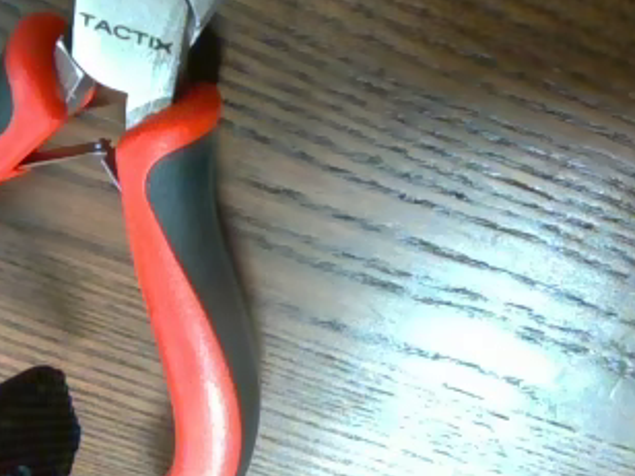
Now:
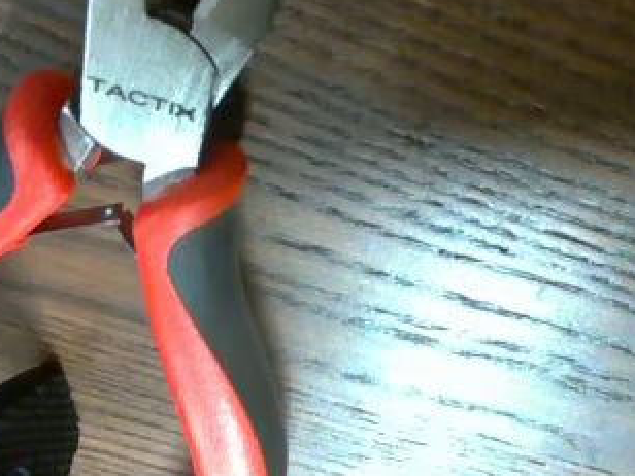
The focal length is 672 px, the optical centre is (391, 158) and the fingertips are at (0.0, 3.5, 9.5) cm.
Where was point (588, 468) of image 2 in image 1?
[550, 424]
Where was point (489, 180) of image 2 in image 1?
[444, 127]
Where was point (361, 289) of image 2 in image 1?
[330, 233]
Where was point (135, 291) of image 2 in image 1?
[120, 228]
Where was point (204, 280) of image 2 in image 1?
[180, 206]
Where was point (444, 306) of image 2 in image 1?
[406, 251]
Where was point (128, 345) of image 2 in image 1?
[116, 285]
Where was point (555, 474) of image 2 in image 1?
[518, 430]
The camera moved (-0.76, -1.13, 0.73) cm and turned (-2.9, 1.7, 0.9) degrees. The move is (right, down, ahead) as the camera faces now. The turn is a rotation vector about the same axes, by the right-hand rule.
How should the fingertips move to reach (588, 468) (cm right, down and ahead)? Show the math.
In image 1: (550, 424)
Lens distortion: small
With the camera's turn undone = (550, 424) rotated by (2.9, -1.7, -0.9) degrees = (530, 382)
Disparity in y = 382 − 468 = -86 px
Pixels from centre = 382 − 158 = 224 px
Depth = (focal length × move down − pixels from centre × move ahead) ÷ disparity = (672 × (-1.13) − 224 × 0.73) ÷ (-86) = (-759.36 − 163.52) ÷ (-86) = -922.88 ÷ (-86) = 10.7 cm
Right of the camera = (x − centre x) × depth ÷ focal length = (588 − 391) × 10.7 ÷ 672 = 3.1 cm
Down from the camera = (y − centre y) × depth ÷ focal length = (468 − 158) × 10.7 ÷ 672 = 4.9 cm
From the fingertips = (right, down, depth) − fingertips = (3.1, 4.9, 10.7) − (0.0, 3.5, 9.5) = (3.1, 1.4, 1.2) cm
Would the fingertips close on that exact spot? no
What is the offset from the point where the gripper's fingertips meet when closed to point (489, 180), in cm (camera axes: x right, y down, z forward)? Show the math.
In image 1: (444, 127)
Lens distortion: small
With the camera's turn undone = (444, 127) rotated by (2.9, -1.7, -0.9) degrees = (423, 92)
Disparity in y = 92 − 180 = -88 px
Pixels from centre = 92 − 158 = -66 px
Depth = (focal length × move down − pixels from centre × move ahead) ÷ disparity = (672 × (-1.13) − (-66) × 0.73) ÷ (-88) = (-759.36 − (-48.18)) ÷ (-88) = -711.18 ÷ (-88) = 8.1 cm
Right of the camera = (x − centre x) × depth ÷ focal length = (489 − 391) × 8.1 ÷ 672 = 1.2 cm
Down from the camera = (y − centre y) × depth ÷ focal length = (180 − 158) × 8.1 ÷ 672 = 0.3 cm
From the fingertips = (right, down, depth) − fingertips = (1.2, 0.3, 8.1) − (0.0, 3.5, 9.5) = (1.2, -3.2, -1.4) cm
Would the fingertips close on that exact spot? no
